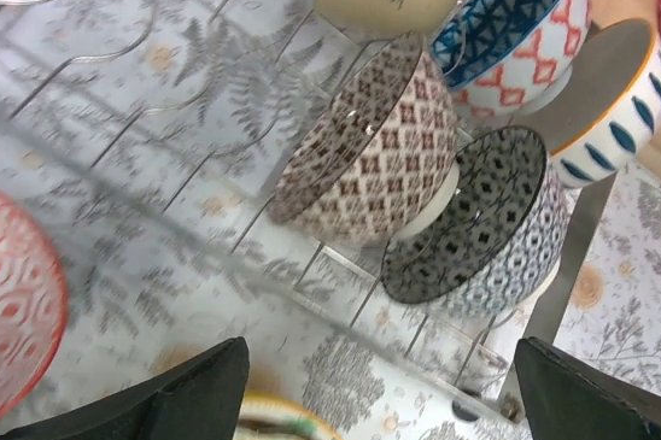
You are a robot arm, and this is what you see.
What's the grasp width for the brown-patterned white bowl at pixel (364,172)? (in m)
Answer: about 0.086 m
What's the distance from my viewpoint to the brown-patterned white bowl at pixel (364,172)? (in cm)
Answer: about 18.8 cm
